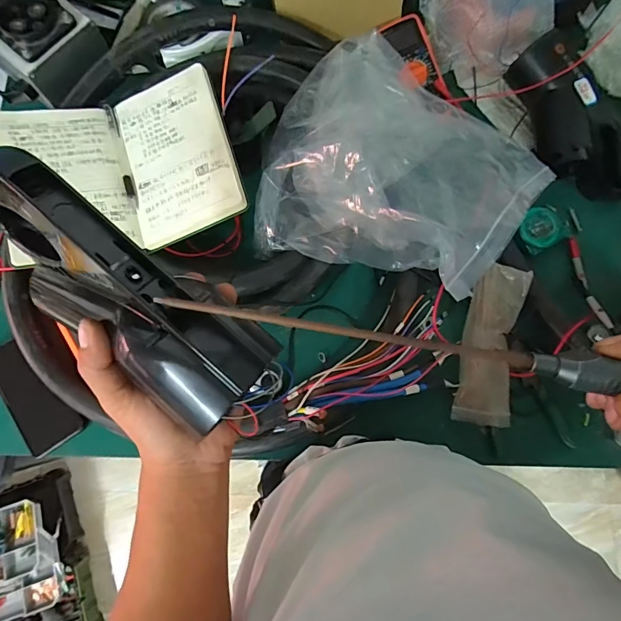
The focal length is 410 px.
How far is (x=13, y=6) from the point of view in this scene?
1.753ft

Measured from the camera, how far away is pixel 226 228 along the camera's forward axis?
600 millimetres

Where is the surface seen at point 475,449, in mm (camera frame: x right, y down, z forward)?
(216, 181, 536)

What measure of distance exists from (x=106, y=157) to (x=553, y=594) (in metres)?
0.604

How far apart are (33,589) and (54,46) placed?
1317mm

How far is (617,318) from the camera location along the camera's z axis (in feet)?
1.835

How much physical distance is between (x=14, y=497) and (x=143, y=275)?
4.308 feet

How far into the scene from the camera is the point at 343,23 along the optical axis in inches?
23.61

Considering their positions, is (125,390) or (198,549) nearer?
(125,390)

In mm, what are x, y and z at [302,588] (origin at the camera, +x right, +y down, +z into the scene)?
(-5, 174, 256)

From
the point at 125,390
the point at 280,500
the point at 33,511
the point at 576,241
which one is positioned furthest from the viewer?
the point at 33,511

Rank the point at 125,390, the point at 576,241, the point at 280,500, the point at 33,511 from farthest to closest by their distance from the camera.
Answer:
the point at 33,511 > the point at 576,241 > the point at 280,500 > the point at 125,390

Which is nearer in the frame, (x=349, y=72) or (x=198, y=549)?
(x=198, y=549)

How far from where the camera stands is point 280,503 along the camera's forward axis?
40.3 cm

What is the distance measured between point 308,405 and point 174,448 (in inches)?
10.09

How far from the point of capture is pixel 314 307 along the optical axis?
22.57 inches

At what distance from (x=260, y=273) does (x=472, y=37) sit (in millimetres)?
465

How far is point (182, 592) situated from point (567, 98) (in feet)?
2.313

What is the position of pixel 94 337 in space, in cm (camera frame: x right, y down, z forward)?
(-12.9, 1.6, 24.4)

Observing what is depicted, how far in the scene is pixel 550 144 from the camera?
575mm

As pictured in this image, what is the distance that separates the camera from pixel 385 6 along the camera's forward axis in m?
0.602

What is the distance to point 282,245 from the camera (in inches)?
20.66

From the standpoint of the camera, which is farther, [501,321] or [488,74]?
[488,74]
